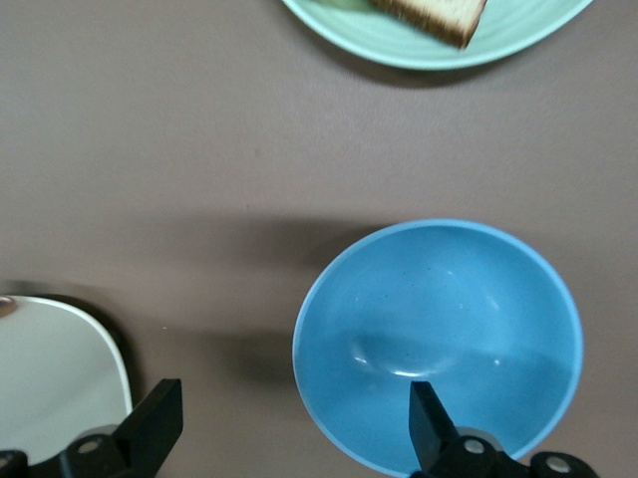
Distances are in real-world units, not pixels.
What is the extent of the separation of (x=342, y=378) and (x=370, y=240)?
0.295 feet

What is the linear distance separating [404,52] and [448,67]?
23 mm

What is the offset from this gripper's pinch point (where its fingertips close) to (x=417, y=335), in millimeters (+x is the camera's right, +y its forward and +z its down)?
(67, 65, -8)

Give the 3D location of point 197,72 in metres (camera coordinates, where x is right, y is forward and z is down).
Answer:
(-0.071, 0.218, -0.097)

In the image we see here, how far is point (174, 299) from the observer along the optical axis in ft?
0.802

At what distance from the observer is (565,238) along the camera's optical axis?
220 mm

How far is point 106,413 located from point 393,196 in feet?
0.689

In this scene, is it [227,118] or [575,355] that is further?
[227,118]

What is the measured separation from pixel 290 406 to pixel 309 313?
10.0 centimetres

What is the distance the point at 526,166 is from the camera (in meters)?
0.215

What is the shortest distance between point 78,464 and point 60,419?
15.5 centimetres

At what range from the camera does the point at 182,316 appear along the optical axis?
246 millimetres

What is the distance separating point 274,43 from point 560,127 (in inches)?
6.45

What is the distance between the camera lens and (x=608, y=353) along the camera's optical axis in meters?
0.231

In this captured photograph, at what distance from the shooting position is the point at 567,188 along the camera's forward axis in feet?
0.706

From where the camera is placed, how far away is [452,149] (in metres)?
0.216

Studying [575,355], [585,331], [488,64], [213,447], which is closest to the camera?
[575,355]

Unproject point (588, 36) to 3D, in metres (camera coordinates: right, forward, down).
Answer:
(0.139, 0.201, -0.108)

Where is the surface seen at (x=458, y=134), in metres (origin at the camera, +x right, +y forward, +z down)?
(0.076, 0.214, -0.060)

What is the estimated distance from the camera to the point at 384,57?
0.617 feet

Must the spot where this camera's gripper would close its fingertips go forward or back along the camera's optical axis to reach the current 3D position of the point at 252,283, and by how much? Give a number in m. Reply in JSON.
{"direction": "forward", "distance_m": 0.074}

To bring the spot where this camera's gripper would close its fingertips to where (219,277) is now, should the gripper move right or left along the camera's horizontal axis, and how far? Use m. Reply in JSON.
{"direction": "left", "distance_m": 0.053}

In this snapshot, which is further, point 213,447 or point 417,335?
point 213,447

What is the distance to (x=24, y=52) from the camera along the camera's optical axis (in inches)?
8.78

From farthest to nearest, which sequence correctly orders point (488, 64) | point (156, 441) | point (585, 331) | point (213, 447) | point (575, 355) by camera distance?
point (213, 447) > point (585, 331) > point (488, 64) > point (575, 355) > point (156, 441)

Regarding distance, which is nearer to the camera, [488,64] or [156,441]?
[156,441]

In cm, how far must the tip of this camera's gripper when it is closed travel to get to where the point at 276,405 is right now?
10.1
